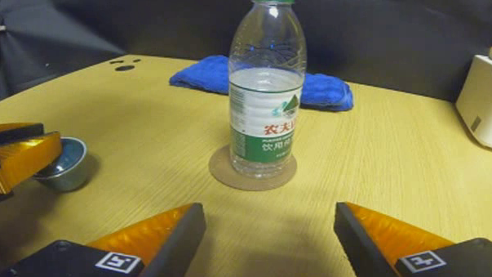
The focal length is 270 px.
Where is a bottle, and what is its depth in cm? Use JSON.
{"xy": [266, 57], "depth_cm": 18.9}
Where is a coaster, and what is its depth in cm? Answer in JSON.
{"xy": [223, 172], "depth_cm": 27.1}
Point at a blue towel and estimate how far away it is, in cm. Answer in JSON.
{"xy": [324, 91], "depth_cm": 40.6}
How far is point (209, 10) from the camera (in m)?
0.519
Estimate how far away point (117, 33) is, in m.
0.628
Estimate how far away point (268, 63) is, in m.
0.191
